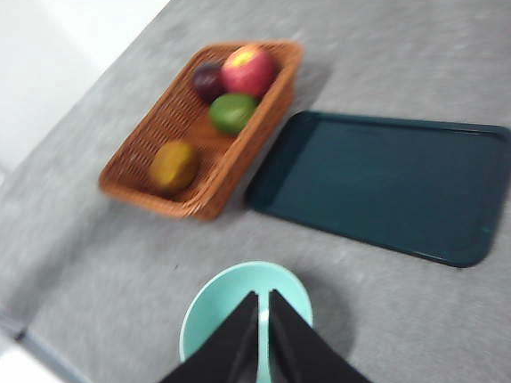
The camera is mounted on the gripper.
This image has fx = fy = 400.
Horizontal alignment with the mint-green bowl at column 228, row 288 requires moving which way, left or right?
left
With 350mm more along my pointing direction, would I still be short of the mint-green bowl? Return a boolean.
false
